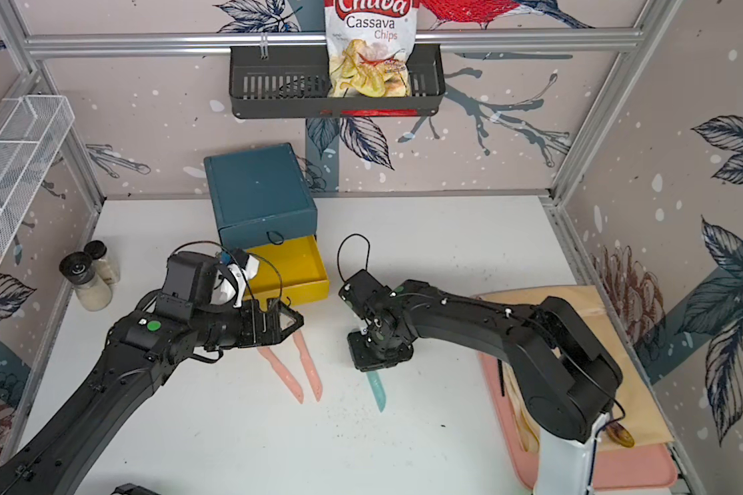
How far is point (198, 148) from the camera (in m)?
1.18
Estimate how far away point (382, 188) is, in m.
1.27
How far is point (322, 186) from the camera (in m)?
1.26
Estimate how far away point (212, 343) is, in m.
0.67
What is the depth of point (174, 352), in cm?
56.0
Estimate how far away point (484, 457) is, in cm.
83.4
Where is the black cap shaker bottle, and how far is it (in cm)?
(92, 294), 98.5 cm
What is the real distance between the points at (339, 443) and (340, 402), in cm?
7.1
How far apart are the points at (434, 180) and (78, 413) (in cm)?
102.1
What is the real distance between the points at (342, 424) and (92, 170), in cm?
84.9
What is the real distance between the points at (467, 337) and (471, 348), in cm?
1.8
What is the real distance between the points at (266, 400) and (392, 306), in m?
0.35
